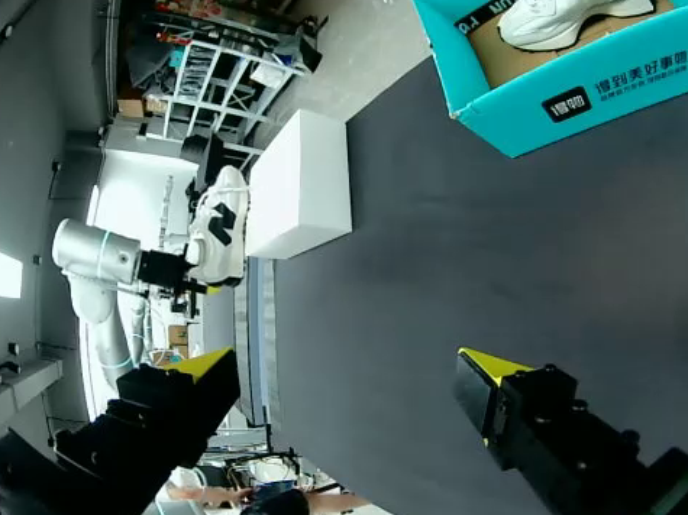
Pixel (549, 311) appears at a camera distance of 330 millimetres.
Between pixel (287, 333) and pixel (226, 103), the lens is nearest to pixel (287, 333).
The distance between the lens and pixel (278, 333) is 1030 millimetres.
In this photo, of pixel (229, 116) and pixel (325, 229), the one closer to the camera is pixel (325, 229).
